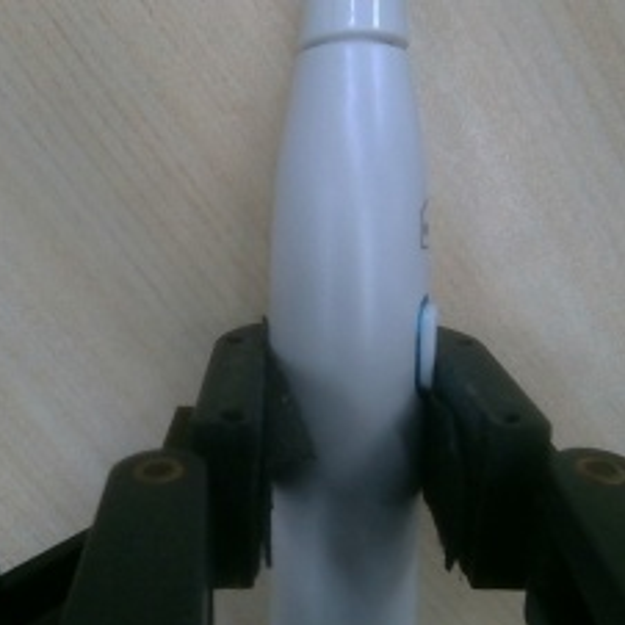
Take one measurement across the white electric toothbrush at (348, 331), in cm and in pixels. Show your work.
True span ≈ 2.4 cm
Edges: (272, 331), (432, 331)
Apparent span = 432 - 272 = 160 px
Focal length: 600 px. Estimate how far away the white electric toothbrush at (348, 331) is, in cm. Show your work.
Distance = focal length × true span / apparent span = 600 × 2.4 / 160 = 9.0 cm
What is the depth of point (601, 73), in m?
0.104
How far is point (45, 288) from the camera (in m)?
0.110
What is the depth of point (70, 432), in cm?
11.7
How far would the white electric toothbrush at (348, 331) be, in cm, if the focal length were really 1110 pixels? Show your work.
Distance = focal length × true span / apparent span = 1110 × 2.4 / 160 = 16.6 cm
